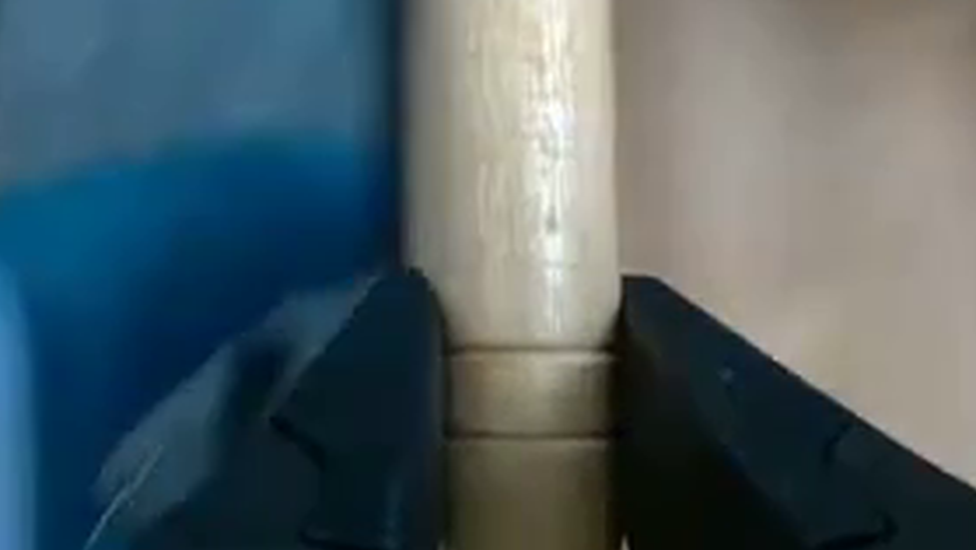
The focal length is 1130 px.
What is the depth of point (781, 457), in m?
0.068
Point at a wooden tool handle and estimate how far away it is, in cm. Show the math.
Position in the image: (515, 204)
Edge pixels: (411, 156), (614, 152)
Size in pixels = sqrt((614 - 411)^2 + (156 - 152)^2) = 203 px
True size: about 1.8 cm
Distance from the camera = focal length * true size / size in pixels = 1130 * 1.8 / 203 = 10.0 cm
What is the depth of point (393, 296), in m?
0.097
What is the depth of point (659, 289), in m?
0.100
